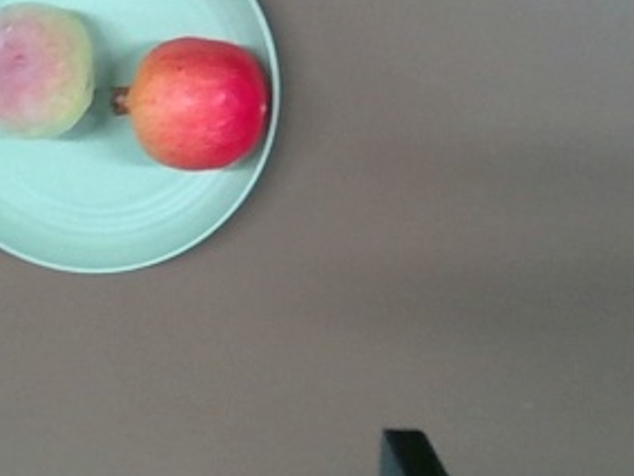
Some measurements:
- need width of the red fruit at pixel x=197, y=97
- 8.8 cm.
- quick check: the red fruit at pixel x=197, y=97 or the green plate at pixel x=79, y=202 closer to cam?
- The red fruit.
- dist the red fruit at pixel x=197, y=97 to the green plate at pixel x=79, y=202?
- 13.0 cm.
